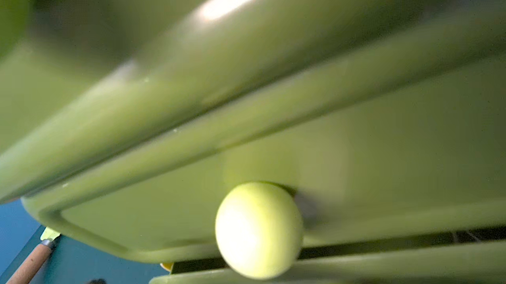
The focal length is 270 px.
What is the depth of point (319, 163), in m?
0.06
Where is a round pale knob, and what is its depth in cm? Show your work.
Position in the image: (257, 225)
Opposite edges: (215, 230), (303, 230)
Apparent size = 303 - 215 = 88 px
Real size: about 2.2 cm
Distance = focal length * real size / apparent size = 270 * 2.2 / 88 = 6.8 cm
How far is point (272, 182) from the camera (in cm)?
6.9
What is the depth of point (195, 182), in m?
0.07
